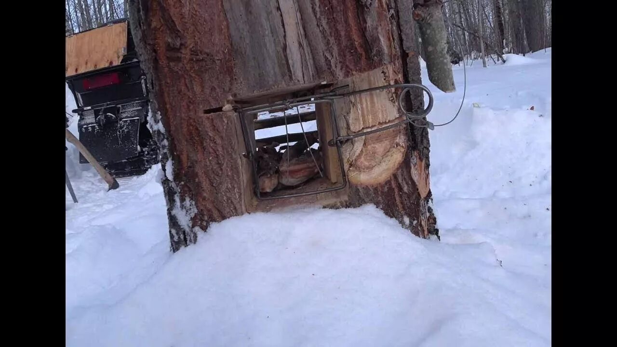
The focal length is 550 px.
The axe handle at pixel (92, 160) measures 0.04 m across.
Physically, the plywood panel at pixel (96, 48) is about 0.46 m in length.
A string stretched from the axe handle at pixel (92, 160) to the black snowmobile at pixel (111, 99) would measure 0.58 m.
